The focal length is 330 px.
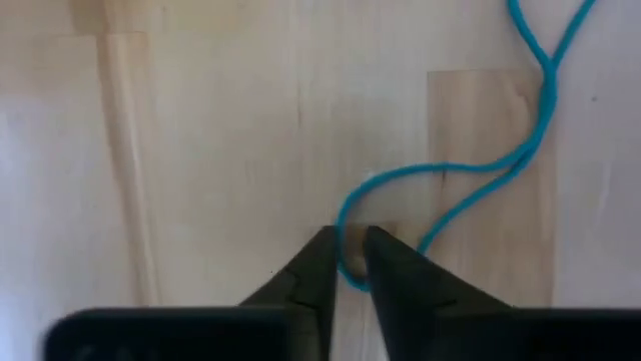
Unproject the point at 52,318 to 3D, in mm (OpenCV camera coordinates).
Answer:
(-83, 41, 98)

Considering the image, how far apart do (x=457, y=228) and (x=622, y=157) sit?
52 mm

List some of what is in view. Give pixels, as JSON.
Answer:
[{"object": "blue rubber band", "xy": [471, 187]}]

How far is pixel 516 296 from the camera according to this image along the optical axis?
0.323 ft

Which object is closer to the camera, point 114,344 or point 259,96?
point 114,344

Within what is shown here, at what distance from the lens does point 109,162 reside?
91mm

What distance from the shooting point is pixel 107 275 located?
3.79 inches

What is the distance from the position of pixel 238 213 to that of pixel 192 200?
14mm

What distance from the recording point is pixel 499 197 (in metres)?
0.095

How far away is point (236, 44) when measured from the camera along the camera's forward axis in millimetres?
87

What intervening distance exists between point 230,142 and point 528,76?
0.281 feet

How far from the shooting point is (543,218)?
0.312ft

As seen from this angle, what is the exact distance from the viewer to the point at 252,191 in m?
0.093

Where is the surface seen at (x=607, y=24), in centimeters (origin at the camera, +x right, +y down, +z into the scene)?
(7.8, -4.4, 8.8)

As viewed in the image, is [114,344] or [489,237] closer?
[114,344]

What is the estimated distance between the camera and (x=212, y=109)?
0.090 m

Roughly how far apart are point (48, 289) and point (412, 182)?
0.371 feet

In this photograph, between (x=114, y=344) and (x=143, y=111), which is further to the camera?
(x=143, y=111)
